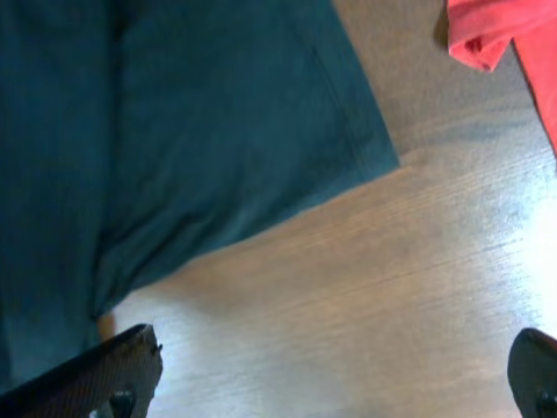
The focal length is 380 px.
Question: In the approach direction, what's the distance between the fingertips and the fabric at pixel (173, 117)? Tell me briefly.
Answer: About 176 millimetres, forward only.

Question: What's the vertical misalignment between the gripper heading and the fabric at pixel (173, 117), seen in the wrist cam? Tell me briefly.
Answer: Target offset 23 millimetres up.

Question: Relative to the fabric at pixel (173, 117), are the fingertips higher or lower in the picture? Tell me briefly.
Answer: In the picture, the fingertips appear lower than the fabric at pixel (173, 117).

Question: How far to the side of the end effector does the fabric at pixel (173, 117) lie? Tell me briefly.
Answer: About 107 millimetres left.

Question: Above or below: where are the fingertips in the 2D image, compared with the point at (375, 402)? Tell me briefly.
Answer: In the 2D image, the fingertips are above the point at (375, 402).

